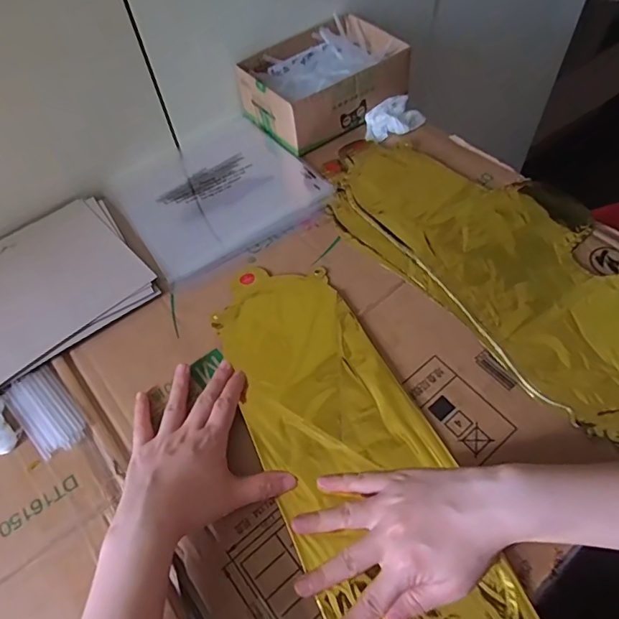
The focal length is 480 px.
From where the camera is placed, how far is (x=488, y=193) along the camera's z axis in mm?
537

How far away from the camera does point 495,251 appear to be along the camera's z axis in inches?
19.10

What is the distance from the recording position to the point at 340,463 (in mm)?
394

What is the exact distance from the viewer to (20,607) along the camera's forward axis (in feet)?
1.143

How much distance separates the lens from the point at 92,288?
1.643 ft

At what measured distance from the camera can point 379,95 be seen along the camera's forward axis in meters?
0.614

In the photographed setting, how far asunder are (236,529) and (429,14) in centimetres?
79.7

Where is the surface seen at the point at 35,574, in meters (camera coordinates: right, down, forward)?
(-0.203, 0.197, 0.359)

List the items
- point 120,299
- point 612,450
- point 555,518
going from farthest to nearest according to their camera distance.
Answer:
point 120,299
point 612,450
point 555,518

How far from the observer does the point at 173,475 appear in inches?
13.80

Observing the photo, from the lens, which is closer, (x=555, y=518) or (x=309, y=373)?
(x=555, y=518)

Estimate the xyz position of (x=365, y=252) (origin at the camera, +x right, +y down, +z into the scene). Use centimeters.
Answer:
(5.9, -6.0, 50.7)

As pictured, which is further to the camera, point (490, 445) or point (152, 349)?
point (152, 349)

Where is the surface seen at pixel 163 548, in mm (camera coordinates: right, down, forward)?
(-95, 156, 315)

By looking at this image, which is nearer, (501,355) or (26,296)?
(501,355)

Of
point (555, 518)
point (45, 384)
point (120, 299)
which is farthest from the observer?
point (120, 299)

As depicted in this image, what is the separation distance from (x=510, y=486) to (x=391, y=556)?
94mm

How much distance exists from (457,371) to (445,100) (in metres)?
1.089

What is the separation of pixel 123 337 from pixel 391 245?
0.942ft

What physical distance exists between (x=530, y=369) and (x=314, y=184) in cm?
30.4

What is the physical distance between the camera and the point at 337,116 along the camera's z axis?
59.2 cm

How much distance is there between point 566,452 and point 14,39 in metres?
0.761

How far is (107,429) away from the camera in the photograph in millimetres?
421
